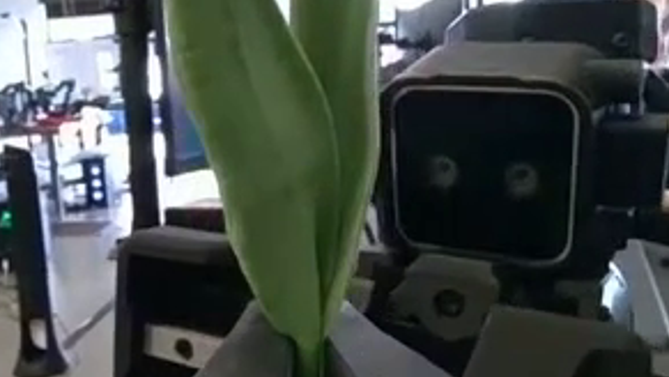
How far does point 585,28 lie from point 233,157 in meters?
0.173

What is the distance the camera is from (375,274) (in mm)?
188

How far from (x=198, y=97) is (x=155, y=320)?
0.128 m

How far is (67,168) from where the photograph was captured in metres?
4.939

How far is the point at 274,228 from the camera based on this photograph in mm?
88

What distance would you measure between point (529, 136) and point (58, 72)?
5353 millimetres

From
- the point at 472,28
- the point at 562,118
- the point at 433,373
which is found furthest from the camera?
the point at 472,28

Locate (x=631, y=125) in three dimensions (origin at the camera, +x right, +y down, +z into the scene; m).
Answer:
(0.064, -0.014, 0.174)

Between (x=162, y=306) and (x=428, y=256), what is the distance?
0.236 ft

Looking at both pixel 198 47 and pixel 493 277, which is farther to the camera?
pixel 493 277

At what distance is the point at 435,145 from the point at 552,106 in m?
0.027

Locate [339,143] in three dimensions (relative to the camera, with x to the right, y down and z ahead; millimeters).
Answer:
(0, -5, 93)

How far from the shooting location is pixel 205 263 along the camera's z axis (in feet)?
0.618

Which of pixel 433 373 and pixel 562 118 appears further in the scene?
pixel 562 118

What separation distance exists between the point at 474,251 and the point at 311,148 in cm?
10.8

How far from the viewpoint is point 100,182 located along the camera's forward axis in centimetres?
492.6

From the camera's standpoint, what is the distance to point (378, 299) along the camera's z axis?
7.34 inches

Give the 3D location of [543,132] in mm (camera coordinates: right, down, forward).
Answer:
(45, -12, 173)

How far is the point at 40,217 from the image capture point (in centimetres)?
294.2

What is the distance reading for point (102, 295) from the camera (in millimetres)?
3754

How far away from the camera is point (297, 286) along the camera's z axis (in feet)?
0.295

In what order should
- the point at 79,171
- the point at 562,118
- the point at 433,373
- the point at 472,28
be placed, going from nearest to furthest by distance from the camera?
the point at 433,373
the point at 562,118
the point at 472,28
the point at 79,171

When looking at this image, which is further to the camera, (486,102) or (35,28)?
(35,28)
